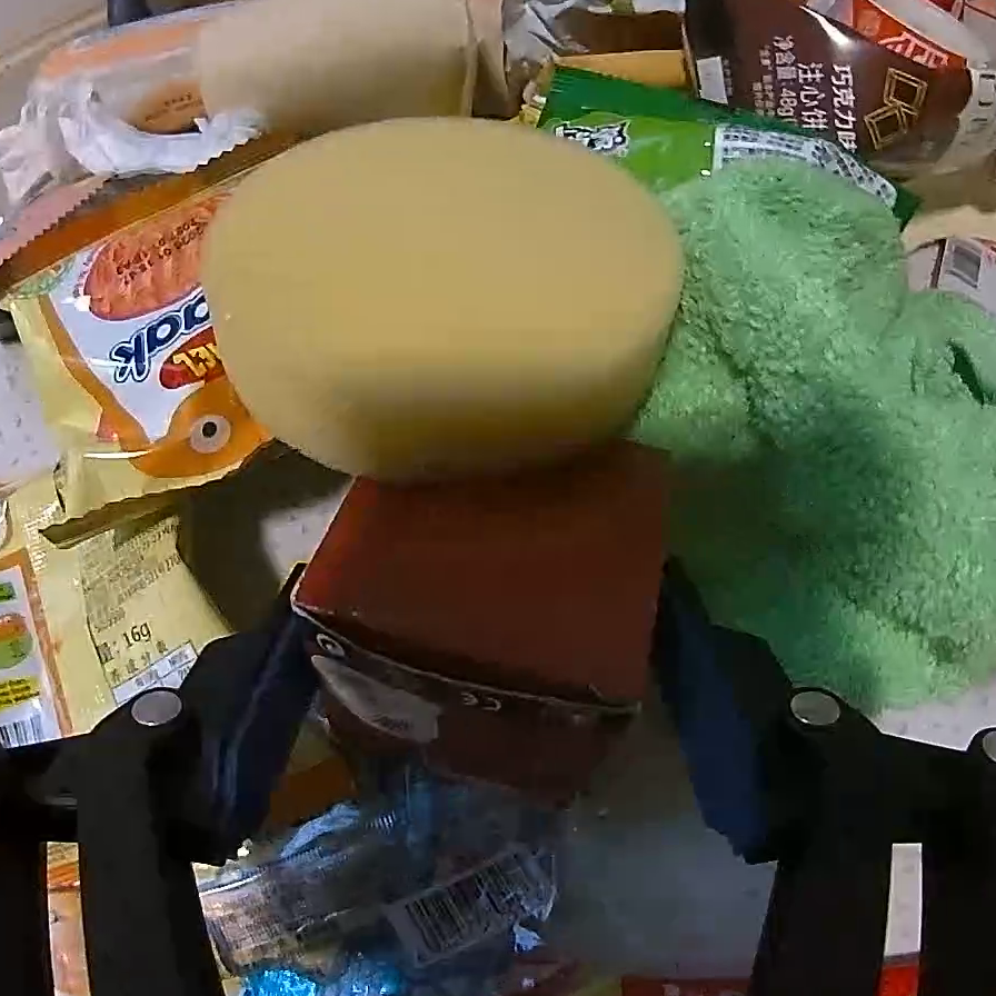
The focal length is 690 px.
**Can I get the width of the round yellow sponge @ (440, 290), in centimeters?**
8.0 centimeters

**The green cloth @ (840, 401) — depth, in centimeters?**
11.2 centimeters

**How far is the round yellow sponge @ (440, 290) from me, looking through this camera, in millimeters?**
104 millimeters

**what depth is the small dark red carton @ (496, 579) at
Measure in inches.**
3.8 inches

